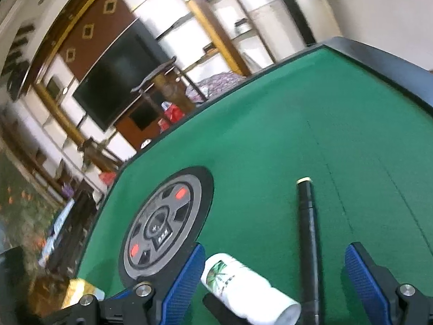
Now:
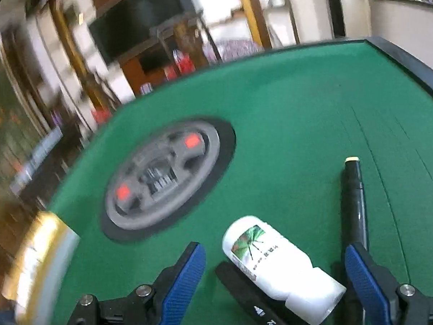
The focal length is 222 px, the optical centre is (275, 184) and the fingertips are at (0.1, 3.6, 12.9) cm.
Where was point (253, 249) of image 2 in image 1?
[218, 280]
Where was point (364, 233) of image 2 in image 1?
[314, 249]
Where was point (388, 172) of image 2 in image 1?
[344, 181]
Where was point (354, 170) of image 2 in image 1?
[304, 191]
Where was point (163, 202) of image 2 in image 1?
[164, 252]
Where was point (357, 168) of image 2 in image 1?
[307, 188]
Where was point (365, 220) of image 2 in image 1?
[315, 236]
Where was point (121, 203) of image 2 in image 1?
[134, 260]
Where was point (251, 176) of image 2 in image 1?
[228, 216]
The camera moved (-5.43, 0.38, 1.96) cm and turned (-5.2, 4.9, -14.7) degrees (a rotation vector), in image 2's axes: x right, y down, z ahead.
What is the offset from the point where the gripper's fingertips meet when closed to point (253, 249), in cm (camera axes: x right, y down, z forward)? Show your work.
Same point in image 1: (218, 280)
Lens distortion: too large to triangulate
Estimated depth ≈ 12.6 cm
Right of the camera = (x − centre x) × depth / focal length = (253 − 275) × 12.6 / 222 = -1.2 cm
Down from the camera = (y − centre y) × depth / focal length = (249 − 184) × 12.6 / 222 = 3.7 cm
Offset = (right, down, depth) − fingertips = (-1.2, 3.7, 12.6) − (0.1, 3.6, 12.9) = (-1.3, 0.1, -0.3) cm
Would the fingertips close on that exact spot? yes
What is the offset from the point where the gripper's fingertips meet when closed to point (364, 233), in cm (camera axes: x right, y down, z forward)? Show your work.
Same point in image 1: (314, 249)
Lens distortion: too large to triangulate
Estimated depth ≈ 13.6 cm
Right of the camera ≈ 5.9 cm
Down from the camera ≈ 3.2 cm
Offset = (right, down, depth) − fingertips = (5.9, 3.2, 13.6) − (0.1, 3.6, 12.9) = (5.8, -0.4, 0.7) cm
Would the fingertips close on that exact spot? no
